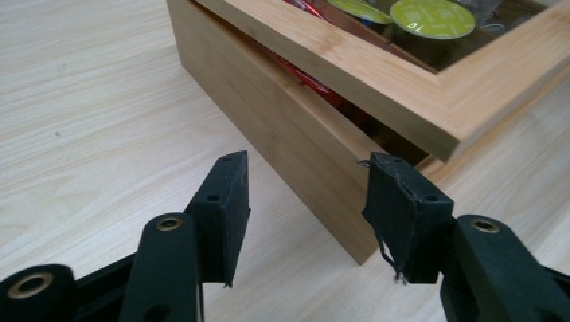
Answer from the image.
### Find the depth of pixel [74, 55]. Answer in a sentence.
That's 27.0 cm.

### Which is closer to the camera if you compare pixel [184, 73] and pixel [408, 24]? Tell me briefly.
Pixel [408, 24], I think.

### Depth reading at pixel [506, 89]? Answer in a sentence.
I'd say 9.2 cm.

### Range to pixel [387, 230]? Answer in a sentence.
That's 8.5 cm.

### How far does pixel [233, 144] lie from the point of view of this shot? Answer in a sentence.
I'd say 21.9 cm.

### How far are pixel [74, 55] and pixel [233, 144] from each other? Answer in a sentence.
I get 18.7 cm.

